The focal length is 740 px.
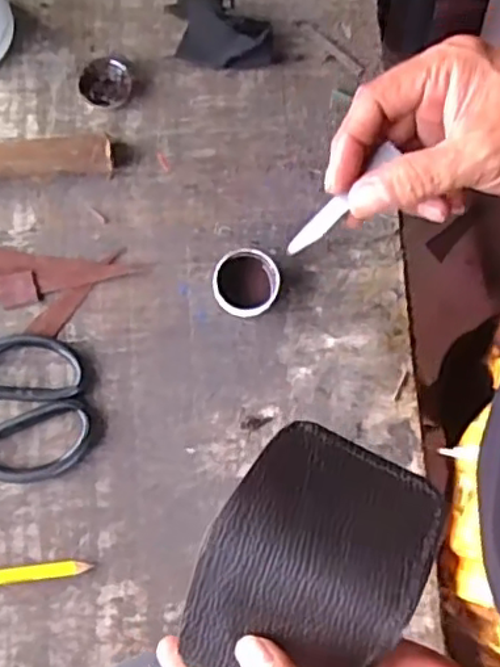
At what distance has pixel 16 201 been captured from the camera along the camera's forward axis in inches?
22.64

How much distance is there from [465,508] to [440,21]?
4.215 feet

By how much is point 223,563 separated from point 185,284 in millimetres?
304

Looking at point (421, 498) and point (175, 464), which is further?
point (175, 464)

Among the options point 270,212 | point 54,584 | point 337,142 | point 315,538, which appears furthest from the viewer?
point 270,212

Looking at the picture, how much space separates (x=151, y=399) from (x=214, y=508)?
0.092m

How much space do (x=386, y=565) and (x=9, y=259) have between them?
0.385m

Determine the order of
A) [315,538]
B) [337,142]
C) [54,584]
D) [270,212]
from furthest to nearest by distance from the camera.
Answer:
1. [270,212]
2. [54,584]
3. [337,142]
4. [315,538]

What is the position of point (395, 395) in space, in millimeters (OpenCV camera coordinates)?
(109, 47, 555)

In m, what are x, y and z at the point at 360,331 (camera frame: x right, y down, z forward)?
(0.084, -0.001, 0.565)

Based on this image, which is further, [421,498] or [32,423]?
[32,423]

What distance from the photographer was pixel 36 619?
51.8 cm

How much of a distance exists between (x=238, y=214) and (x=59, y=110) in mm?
166

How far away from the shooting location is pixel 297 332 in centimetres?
56.2

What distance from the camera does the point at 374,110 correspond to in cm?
33.6

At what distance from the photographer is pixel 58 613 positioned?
0.519 meters

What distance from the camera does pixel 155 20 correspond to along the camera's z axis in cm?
60.2

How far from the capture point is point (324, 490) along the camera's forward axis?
30.5 centimetres

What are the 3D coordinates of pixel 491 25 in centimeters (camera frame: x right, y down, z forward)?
(43.7, -55.8, 135.0)

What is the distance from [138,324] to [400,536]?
1.021ft

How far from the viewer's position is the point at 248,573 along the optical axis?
0.296 metres

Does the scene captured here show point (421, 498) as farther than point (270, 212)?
No

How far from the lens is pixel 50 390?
0.543 m
